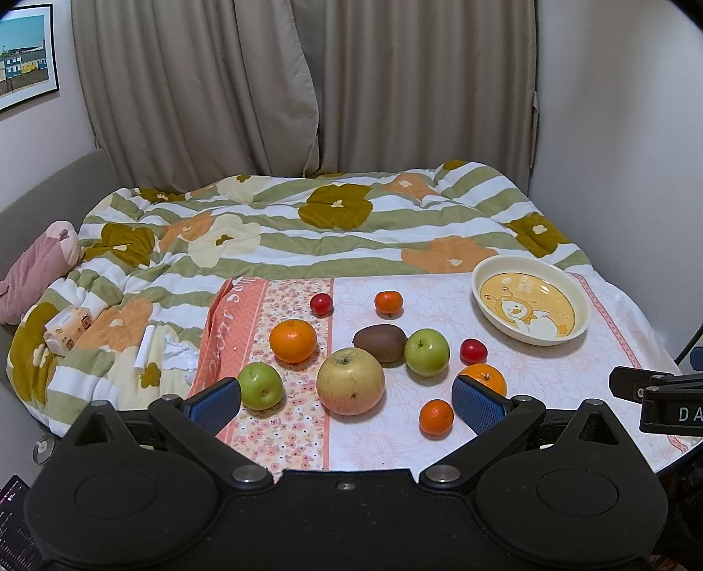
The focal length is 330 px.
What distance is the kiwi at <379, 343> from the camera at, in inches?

Approx. 15.0 in

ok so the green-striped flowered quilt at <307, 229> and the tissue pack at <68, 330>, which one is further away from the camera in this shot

The green-striped flowered quilt

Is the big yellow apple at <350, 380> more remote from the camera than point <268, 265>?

No

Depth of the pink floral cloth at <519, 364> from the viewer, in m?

Approx. 0.375 m

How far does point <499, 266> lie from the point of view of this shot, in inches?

Approx. 19.7 in

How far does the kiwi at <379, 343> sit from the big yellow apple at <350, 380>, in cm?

Approx. 8.1 cm

